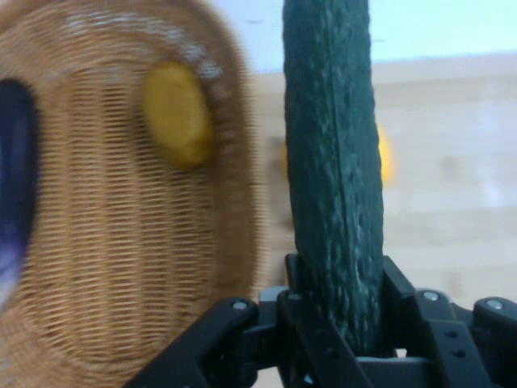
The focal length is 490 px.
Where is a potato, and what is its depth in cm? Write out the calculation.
Location: (177, 114)
Edge pixels: (159, 63), (195, 166)
Apparent span = sqrt((195 - 159)**2 + (166 - 63)**2) = 109 px
Physical span ~ 8.9 cm
Distance from the camera = focal length * physical span / apparent span = 490 * 8.9 / 109 = 40.0 cm
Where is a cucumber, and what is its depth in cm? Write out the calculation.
Location: (333, 170)
Edge pixels: (288, 179), (381, 172)
Apparent span = sqrt((381 - 288)**2 + (179 - 172)**2) = 93 px
Physical span ~ 3.0 cm
Distance from the camera = focal length * physical span / apparent span = 490 * 3.0 / 93 = 15.8 cm
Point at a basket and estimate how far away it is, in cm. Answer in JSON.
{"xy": [106, 242], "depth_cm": 41.6}
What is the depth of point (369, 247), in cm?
15.0
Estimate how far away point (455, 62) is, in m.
0.439
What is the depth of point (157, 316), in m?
0.401
